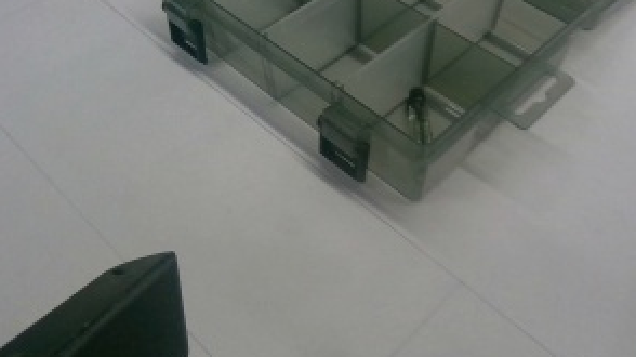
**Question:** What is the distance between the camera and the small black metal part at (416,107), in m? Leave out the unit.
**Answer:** 0.243

